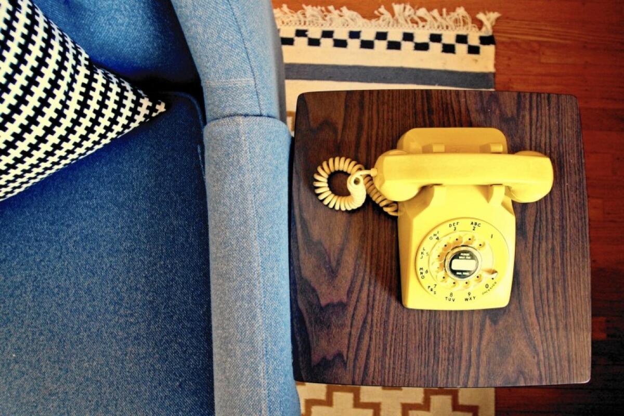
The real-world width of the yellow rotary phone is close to 219 millimeters.
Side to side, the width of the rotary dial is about 110 millimeters.
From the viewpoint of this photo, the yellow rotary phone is 698 millimeters away.
